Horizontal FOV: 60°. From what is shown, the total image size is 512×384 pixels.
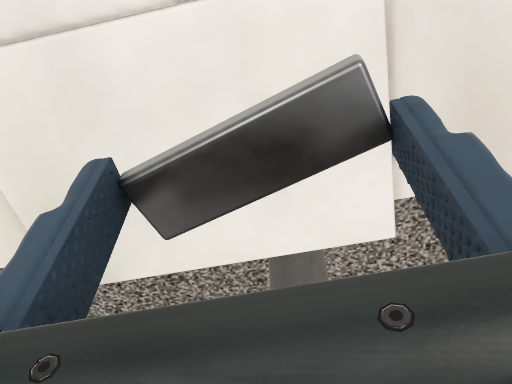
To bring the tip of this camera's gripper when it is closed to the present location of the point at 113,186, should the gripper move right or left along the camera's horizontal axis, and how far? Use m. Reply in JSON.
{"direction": "left", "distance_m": 0.047}

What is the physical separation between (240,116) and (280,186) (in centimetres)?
2.8

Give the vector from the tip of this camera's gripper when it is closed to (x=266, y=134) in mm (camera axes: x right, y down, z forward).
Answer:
(5, -5, -13)

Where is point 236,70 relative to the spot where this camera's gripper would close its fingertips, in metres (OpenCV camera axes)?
(-0.010, -0.061, 0.117)

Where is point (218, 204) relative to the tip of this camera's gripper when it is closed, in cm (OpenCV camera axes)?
(-1.2, 1.7, 0.2)

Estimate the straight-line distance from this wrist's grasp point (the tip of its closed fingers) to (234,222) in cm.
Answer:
18.7

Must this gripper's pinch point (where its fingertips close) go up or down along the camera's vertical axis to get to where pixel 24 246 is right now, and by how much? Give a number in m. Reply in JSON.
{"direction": "down", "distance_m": 0.027}

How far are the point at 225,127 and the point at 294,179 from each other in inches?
1.16

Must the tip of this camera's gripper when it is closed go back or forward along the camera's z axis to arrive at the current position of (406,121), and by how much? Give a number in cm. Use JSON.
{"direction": "back", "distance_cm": 2.5}

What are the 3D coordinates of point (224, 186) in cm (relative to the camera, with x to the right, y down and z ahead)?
(-1.1, -0.2, 15.0)

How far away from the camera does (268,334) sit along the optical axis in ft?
0.198

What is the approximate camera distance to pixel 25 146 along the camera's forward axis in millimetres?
298

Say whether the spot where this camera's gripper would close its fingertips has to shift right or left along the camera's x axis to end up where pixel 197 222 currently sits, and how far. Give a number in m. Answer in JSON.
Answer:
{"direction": "left", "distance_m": 0.020}

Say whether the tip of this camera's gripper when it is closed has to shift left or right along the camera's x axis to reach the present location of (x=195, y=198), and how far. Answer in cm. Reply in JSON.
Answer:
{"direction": "left", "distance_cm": 1.9}

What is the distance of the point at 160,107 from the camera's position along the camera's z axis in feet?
0.926

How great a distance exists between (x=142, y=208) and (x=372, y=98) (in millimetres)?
85

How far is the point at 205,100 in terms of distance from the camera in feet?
0.917

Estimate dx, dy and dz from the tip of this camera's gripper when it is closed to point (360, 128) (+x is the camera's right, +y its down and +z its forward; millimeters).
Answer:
(34, -7, -14)

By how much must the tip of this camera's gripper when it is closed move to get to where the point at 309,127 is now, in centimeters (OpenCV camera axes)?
(1.8, -0.7, -1.4)

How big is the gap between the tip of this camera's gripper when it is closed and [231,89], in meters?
0.134
